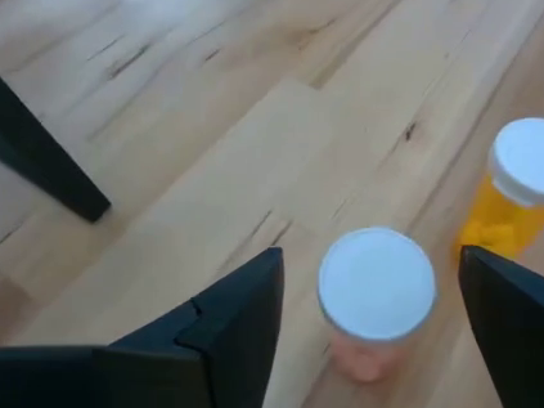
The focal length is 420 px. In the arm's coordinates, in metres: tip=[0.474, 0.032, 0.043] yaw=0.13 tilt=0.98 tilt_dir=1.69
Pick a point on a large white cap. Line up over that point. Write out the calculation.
Large white cap: at (376, 274)
Going straight down, the gripper lands at: (372, 265)
Error right in the image ~ -0.001 m
Error up in the image ~ -0.010 m
Image right, in the arm's axes = (cos(yaw), sin(yaw)) = (cos(0.13), sin(0.13)) = (0.992, 0.130)
Image up, in the arm's axes = (-sin(yaw), cos(yaw)) = (-0.130, 0.992)
Move = error right * image right + error up * image up = -0.001 * (0.992, 0.130) + (-0.010) * (-0.130, 0.992) = (0.000, -0.010) m
New position = tip + move = (0.474, 0.032) + (0.000, -0.010) = (0.474, 0.022) m
Distance to move = sqrt(0.000**2 + (-0.010)**2) = 0.010 m
Lined up before the move (within 0.02 m)? 0.010 < 0.02, so yes
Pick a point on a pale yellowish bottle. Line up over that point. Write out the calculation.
Pale yellowish bottle: at (542, 171)
Going straight down, the gripper lands at: (372, 265)
Error right in the image ~ 0.044 m
Error up in the image ~ 0.018 m
Image right, in the arm's axes = (cos(yaw), sin(yaw)) = (cos(0.13), sin(0.13)) = (0.992, 0.130)
Image up, in the arm's axes = (-sin(yaw), cos(yaw)) = (-0.130, 0.992)
Move = error right * image right + error up * image up = 0.044 * (0.992, 0.130) + 0.018 * (-0.130, 0.992) = (0.041, 0.024) m
New position = tip + move = (0.474, 0.032) + (0.041, 0.024) = (0.515, 0.056) m
Distance to move = sqrt(0.041**2 + 0.024**2) = 0.048 m
Lined up before the move (within 0.02 m)? 0.048 >= 0.02, so no
